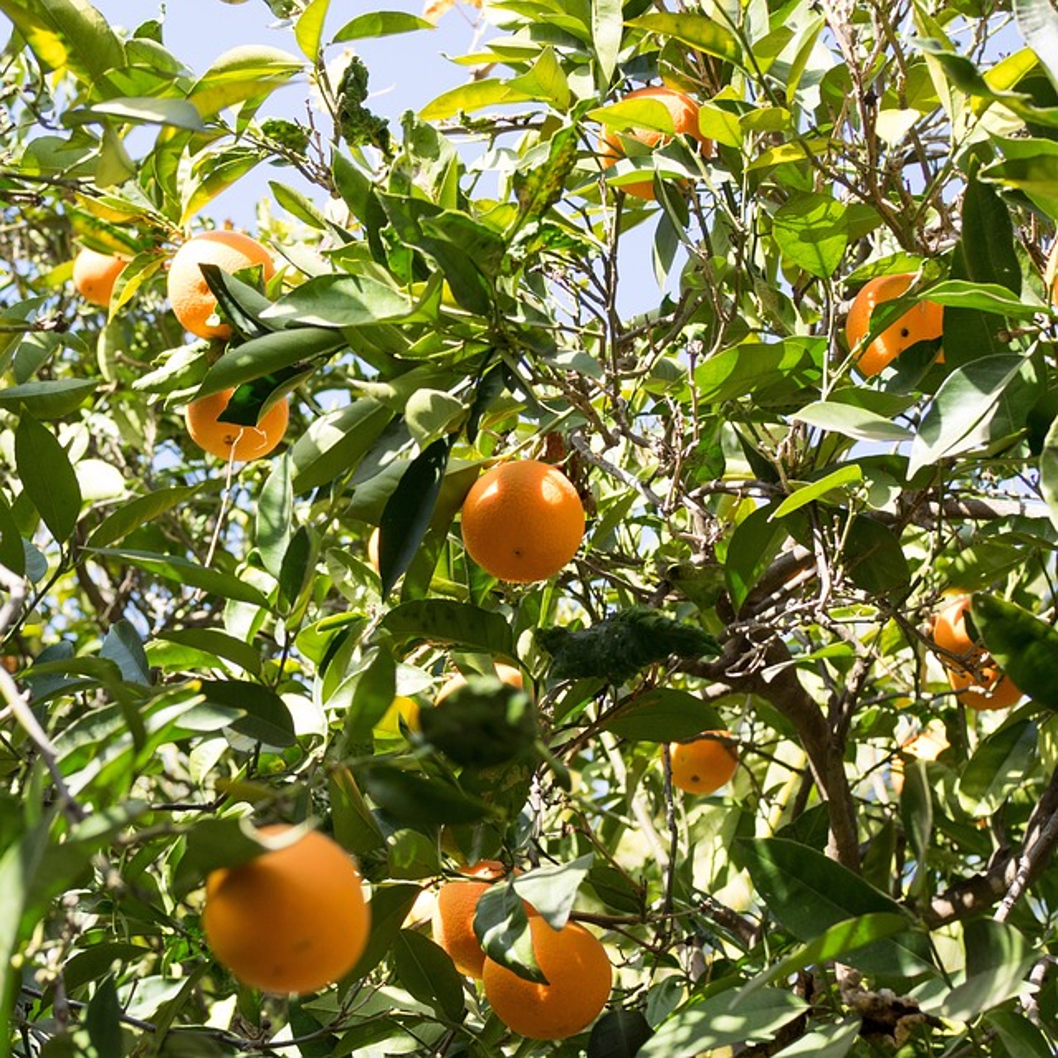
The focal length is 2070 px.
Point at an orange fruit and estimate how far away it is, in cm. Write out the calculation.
Location: (288, 916)
Edges: (209, 944), (361, 890)
Apparent size = sqrt((361 - 209)^2 + (944 - 890)^2) = 161 px
Physical size: about 6.6 cm
Depth = focal length * physical size / apparent size = 2070 * 6.6 / 161 = 84.9 cm
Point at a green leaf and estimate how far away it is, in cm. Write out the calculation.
Location: (829, 903)
Edges: (736, 842), (933, 971)
Apparent size = sqrt((933 - 736)^2 + (971 - 842)^2) = 235 px
Physical size: about 12.7 cm
Depth = focal length * physical size / apparent size = 2070 * 12.7 / 235 = 111.9 cm
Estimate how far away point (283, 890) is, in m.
0.845
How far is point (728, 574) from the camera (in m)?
1.321
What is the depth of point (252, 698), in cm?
118.4
